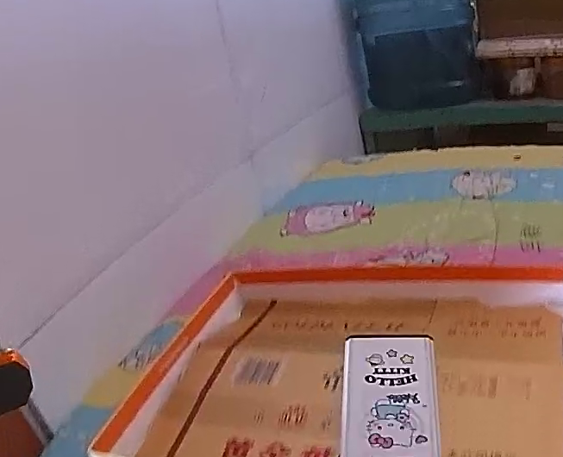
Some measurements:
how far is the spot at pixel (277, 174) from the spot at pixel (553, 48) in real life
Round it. A string stretched from the spot at pixel (553, 48) to the spot at pixel (277, 174) would measure 69 cm.
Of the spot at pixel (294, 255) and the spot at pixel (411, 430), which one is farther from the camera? Depth comparison of the spot at pixel (411, 430) and the spot at pixel (294, 255): the farther is the spot at pixel (294, 255).
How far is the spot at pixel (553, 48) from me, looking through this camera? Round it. Measured from the camera, the spot at pixel (553, 48) is 101 cm away.
